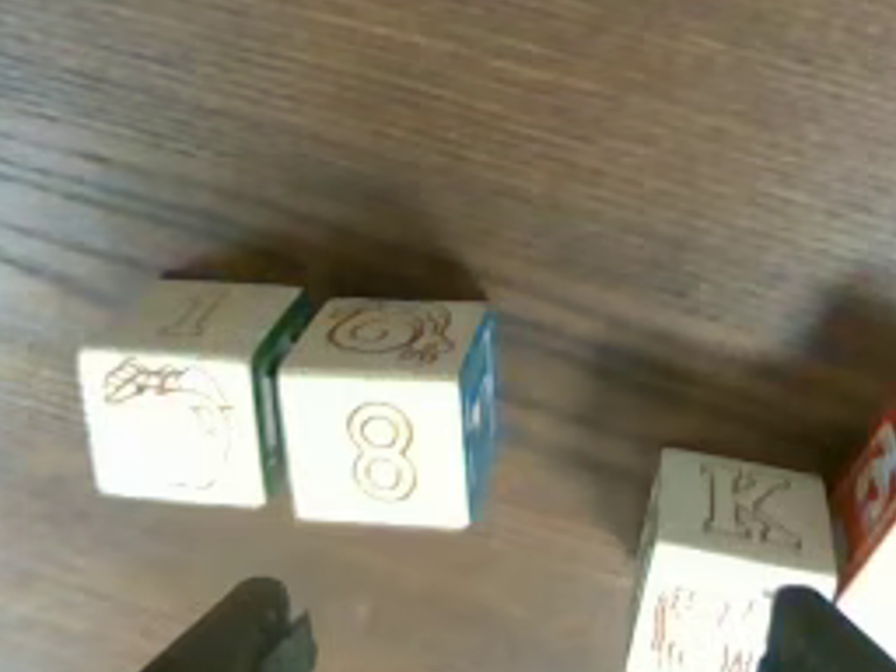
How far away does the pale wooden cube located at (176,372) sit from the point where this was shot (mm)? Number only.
189
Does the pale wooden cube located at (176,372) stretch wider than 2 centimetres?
yes
